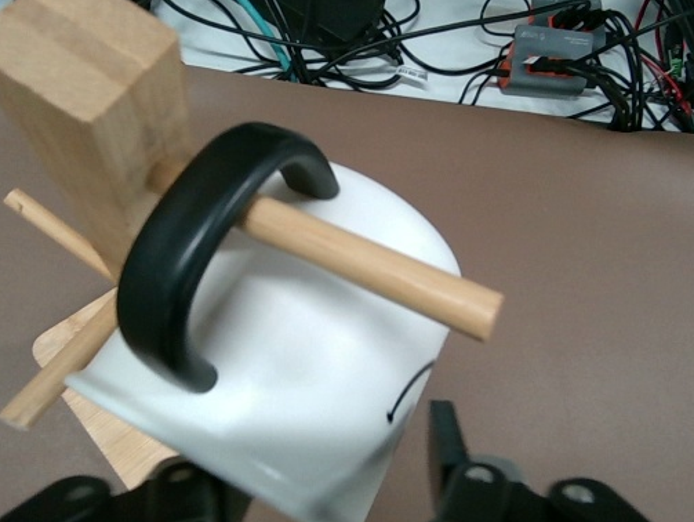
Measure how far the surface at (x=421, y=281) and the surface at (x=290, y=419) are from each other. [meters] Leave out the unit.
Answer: 0.052
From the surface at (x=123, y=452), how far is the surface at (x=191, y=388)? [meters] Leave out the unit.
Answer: 0.296
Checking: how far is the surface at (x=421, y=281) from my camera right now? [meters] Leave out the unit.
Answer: 0.099
